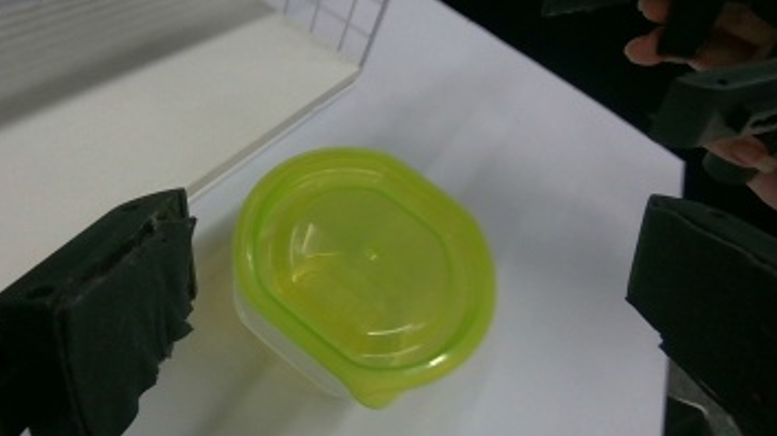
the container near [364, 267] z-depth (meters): 0.184
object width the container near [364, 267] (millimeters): 99
